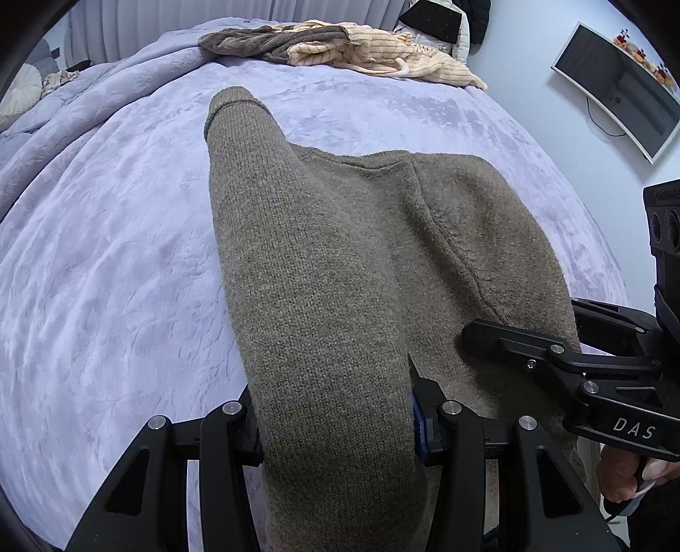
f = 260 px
[INFO] distance camera to point <366, 482>: 6.4 cm.
[INFO] point <548, 336> to point <439, 447> depth separation: 2.6 cm.
[INFO] sweater (x, y): <340, 263>
